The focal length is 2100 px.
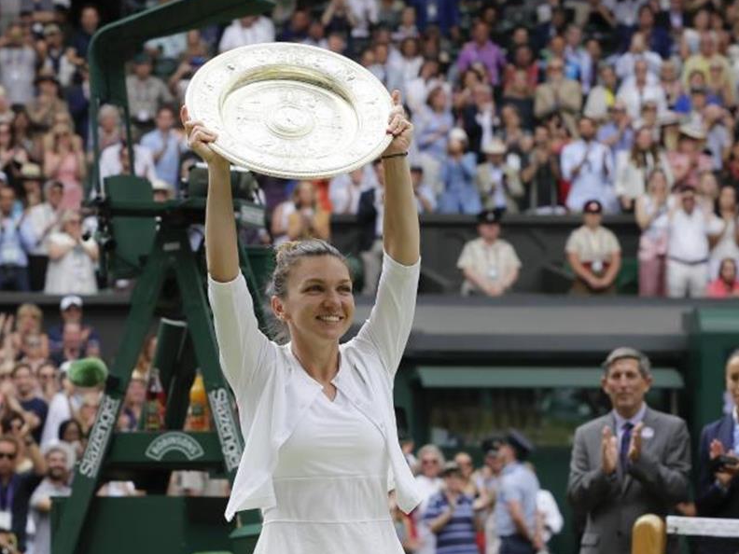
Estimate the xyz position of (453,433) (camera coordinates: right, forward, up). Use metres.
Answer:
(0.69, 17.47, -1.30)

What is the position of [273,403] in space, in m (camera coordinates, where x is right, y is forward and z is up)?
(-0.24, 5.28, -0.32)

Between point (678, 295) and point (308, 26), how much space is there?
17.7 ft

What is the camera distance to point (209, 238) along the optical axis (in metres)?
5.23

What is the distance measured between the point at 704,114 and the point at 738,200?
3.66ft

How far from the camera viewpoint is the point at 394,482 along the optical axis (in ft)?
17.4

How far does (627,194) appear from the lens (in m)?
19.0

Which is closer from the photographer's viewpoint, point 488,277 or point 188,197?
point 188,197

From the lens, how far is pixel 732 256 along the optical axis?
725 inches

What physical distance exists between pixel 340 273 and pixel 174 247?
3.36m

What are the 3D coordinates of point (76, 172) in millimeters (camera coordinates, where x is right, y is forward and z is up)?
(-2526, 18076, 907)

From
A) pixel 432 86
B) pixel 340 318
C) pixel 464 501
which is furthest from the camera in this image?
pixel 432 86

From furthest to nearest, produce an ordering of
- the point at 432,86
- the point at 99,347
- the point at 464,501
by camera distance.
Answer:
the point at 432,86 → the point at 99,347 → the point at 464,501

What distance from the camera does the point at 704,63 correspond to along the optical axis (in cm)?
2107

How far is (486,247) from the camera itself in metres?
18.3

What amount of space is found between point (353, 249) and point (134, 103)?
3200mm

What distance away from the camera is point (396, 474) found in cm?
529

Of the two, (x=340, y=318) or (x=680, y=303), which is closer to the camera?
(x=340, y=318)

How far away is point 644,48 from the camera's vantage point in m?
21.4

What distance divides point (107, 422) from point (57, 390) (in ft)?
19.4

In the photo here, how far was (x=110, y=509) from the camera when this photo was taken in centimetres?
861

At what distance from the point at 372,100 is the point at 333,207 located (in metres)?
12.6

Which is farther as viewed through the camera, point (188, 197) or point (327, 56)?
point (188, 197)
